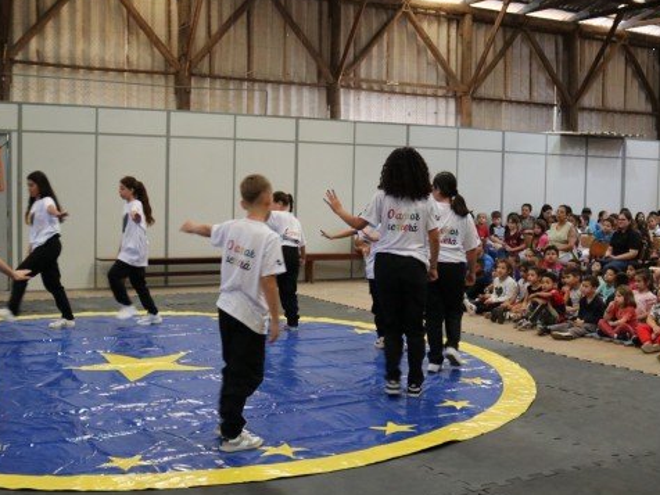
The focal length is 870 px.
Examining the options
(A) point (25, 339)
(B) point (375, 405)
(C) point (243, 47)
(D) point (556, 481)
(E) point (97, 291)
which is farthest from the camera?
(C) point (243, 47)

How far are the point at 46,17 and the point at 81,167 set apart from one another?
16.3 ft

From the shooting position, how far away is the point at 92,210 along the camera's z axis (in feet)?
49.1

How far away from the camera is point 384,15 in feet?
73.3

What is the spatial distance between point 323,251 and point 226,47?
233 inches

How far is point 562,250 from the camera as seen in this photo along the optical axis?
14.9m

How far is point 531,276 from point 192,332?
4.72 meters

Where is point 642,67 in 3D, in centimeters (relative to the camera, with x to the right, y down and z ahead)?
(985, -568, 2723)

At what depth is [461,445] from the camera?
565 centimetres

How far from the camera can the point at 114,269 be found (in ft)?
33.8

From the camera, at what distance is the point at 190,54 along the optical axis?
1947 centimetres

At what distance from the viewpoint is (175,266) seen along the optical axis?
15994 mm

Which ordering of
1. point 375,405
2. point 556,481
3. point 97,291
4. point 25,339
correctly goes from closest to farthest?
point 556,481
point 375,405
point 25,339
point 97,291

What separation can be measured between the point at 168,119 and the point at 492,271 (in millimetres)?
6345

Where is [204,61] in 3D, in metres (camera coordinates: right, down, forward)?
(-2.87, -4.25, 19.96)

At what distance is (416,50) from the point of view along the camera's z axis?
22.9 metres

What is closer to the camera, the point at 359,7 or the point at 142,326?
the point at 142,326

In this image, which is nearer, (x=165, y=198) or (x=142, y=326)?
(x=142, y=326)

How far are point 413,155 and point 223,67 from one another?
14125 mm

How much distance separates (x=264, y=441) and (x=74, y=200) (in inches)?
401

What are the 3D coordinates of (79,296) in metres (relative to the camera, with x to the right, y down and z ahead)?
(-3.95, 0.77, 13.75)

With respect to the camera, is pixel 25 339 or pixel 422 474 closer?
pixel 422 474

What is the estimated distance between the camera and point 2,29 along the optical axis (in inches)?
691
